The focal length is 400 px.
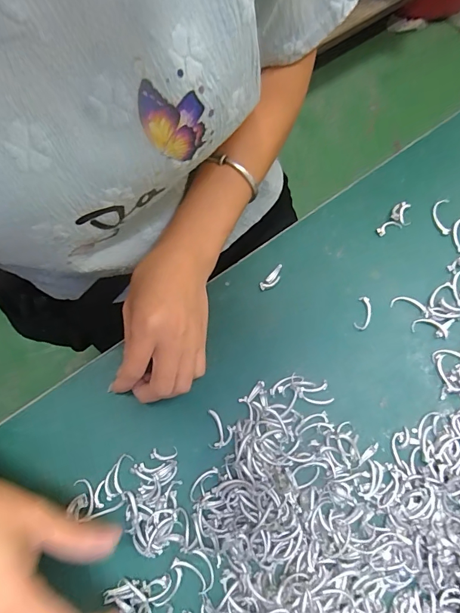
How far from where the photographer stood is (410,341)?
1.126ft

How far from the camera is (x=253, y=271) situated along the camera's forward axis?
1.184 ft

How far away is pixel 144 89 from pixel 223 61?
0.158 feet

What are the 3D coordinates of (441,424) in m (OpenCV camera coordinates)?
(0.174, 0.097, 0.320)

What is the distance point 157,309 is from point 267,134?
192mm

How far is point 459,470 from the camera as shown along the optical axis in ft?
0.987

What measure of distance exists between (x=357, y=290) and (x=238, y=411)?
149 mm

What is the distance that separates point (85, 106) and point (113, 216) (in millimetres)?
72

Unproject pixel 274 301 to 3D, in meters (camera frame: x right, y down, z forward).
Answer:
(0.039, -0.004, 0.351)

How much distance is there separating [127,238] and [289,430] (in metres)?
0.207

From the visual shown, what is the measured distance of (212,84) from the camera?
0.752 feet

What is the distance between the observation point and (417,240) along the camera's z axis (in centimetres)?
36.7

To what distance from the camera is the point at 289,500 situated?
296 mm

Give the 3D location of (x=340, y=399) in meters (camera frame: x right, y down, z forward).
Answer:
(0.092, 0.078, 0.327)

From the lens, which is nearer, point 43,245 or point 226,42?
point 226,42

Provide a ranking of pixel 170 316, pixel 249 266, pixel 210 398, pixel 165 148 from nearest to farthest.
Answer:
pixel 165 148
pixel 170 316
pixel 210 398
pixel 249 266

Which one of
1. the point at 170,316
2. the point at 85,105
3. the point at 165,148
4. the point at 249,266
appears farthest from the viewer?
the point at 249,266

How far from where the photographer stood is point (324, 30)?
322 millimetres

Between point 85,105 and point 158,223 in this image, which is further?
point 158,223

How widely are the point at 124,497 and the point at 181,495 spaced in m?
0.044

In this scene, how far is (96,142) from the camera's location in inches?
8.74

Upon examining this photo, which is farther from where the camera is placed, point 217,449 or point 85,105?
point 217,449

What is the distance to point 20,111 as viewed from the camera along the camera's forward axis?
0.200 metres
